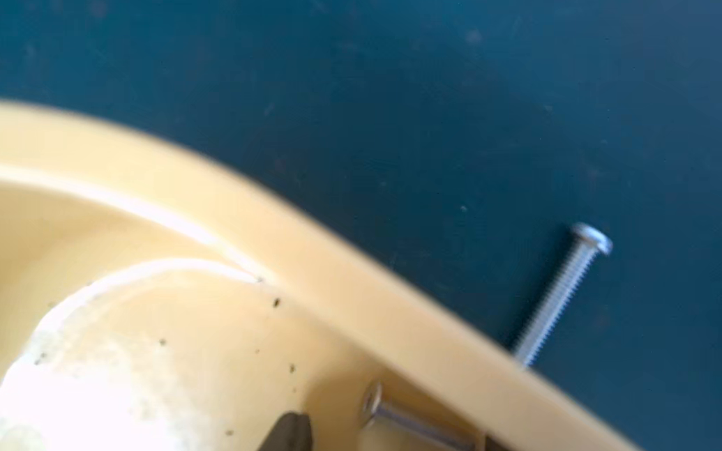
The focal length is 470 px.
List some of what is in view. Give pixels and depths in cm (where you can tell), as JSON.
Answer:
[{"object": "storage box", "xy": [67, 146]}, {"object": "long screw", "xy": [566, 290], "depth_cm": 11.2}]

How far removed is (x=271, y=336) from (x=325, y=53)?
5.9 centimetres

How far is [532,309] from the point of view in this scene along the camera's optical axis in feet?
0.366

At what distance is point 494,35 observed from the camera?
0.109 meters

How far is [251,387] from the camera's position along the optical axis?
0.103 metres

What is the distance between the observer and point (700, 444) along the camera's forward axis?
0.116 meters

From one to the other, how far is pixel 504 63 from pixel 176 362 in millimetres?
96

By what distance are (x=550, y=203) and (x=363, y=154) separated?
0.047 meters

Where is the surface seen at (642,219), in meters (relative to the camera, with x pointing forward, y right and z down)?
(0.113, 0.070, -0.002)

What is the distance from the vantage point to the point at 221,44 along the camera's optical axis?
0.340 feet

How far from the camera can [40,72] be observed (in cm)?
10.1

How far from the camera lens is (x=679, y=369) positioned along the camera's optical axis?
0.115m

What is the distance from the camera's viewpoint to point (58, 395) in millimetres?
100

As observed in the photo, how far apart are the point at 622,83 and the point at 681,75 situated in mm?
17

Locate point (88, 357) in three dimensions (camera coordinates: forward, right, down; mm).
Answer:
(100, -54, 24)
